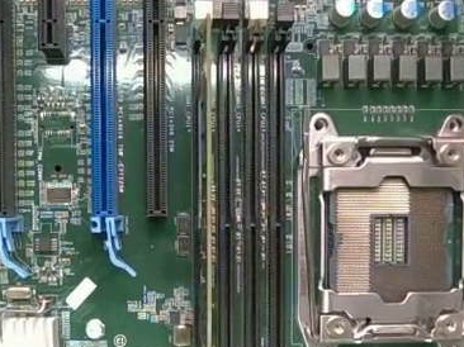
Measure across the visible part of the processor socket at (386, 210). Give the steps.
Physical size ≈ 8.3 cm
Endpoints: (385, 137), (390, 342)
Size in the image = √((390 - 385)² + (342 - 137)²) = 205 px
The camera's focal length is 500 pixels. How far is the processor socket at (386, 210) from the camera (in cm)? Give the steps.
Distance = focal length × physical size / size in the image = 500 × 8.3 / 205 = 20.2 cm
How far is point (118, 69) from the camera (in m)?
0.20
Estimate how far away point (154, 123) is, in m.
0.20
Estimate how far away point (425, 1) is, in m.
0.20
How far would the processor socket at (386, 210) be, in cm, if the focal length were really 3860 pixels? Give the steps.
Distance = focal length × physical size / size in the image = 3860 × 8.3 / 205 = 156.3 cm
